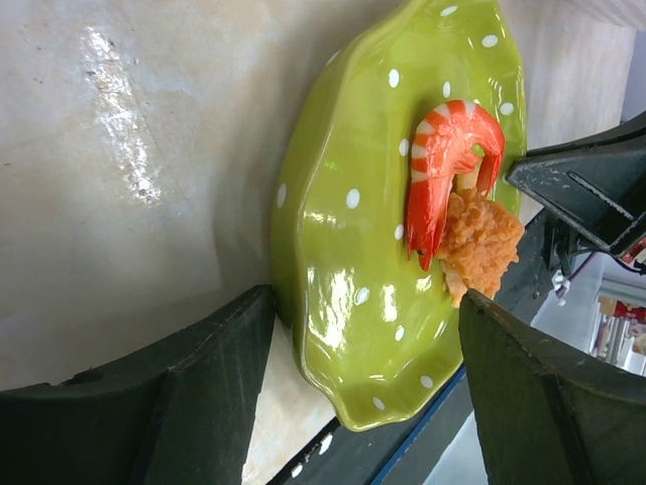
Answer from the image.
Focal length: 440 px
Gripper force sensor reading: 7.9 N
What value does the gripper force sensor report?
The gripper force sensor reports 7.9 N.

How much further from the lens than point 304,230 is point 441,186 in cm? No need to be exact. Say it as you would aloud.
four centimetres

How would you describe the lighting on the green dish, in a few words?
Bright, with shiny reflections

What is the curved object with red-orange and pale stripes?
It is a shrimp, apparently an imitation one.

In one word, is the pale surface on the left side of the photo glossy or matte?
Glossy

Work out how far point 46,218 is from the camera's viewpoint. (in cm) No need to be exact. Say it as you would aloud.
ten centimetres

